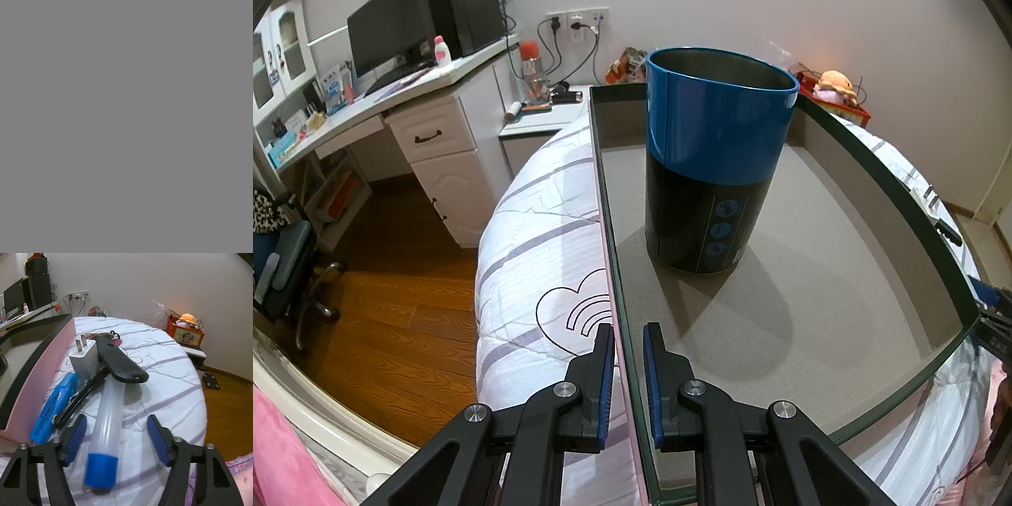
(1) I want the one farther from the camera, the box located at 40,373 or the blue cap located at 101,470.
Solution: The box.
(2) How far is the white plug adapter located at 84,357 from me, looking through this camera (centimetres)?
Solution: 13.3 centimetres.
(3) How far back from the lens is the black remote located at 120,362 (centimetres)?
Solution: 14.4 centimetres.
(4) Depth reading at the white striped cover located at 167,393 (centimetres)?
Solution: 15.1 centimetres.
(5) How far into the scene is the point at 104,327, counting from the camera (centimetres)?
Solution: 30.3 centimetres.
